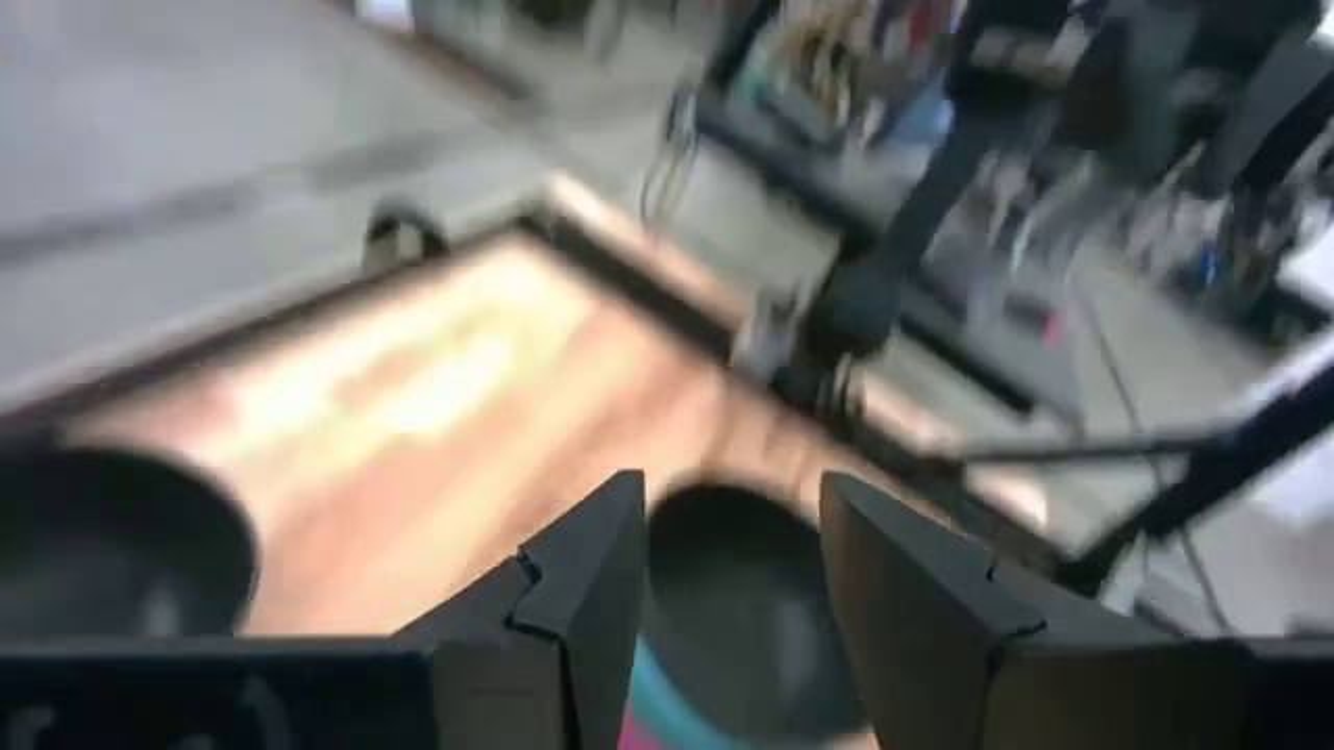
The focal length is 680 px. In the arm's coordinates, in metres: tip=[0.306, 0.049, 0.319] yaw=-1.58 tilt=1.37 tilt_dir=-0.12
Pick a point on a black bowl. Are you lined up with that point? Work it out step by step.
Black bowl: at (128, 540)
Going straight down, the gripper lands: below the picture
Offset right in the picture ≈ -0.173 m
Offset up in the picture ≈ 0.155 m
Picture right, in the arm's axes = (cos(yaw), sin(yaw)) = (cos(-1.58), sin(-1.58)) = (-0.009, -1.000)
Picture up, in the arm's axes = (-sin(yaw), cos(yaw)) = (1.000, -0.009)
Move = offset right × picture right + offset up × picture up = -0.173 × (-0.009, -1.000) + 0.155 × (1.000, -0.009) = (0.157, 0.172) m
Goal = tip + move = (0.306, 0.049) + (0.157, 0.172) = (0.463, 0.221) m
Length of the move = √(0.157² + 0.172²) = 0.233 m
Lined up (within 0.02 m)? 0.233 ≥ 0.02, so no
